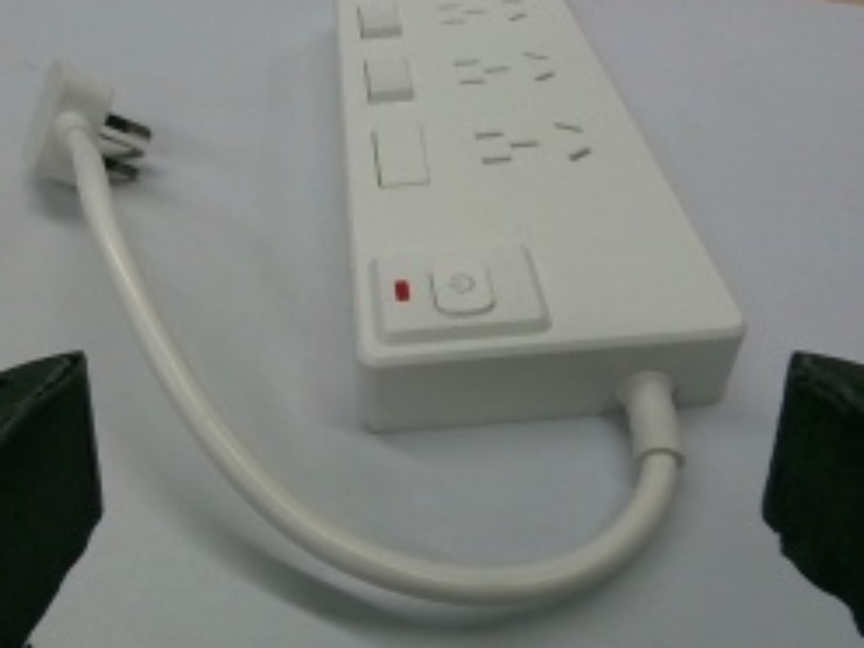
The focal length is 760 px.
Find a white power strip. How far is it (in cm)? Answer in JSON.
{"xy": [540, 288], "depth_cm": 17.6}
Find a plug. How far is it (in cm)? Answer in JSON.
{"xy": [78, 96], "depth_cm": 23.4}
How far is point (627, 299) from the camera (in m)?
0.172
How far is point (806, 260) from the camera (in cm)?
21.0
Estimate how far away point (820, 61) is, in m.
0.285
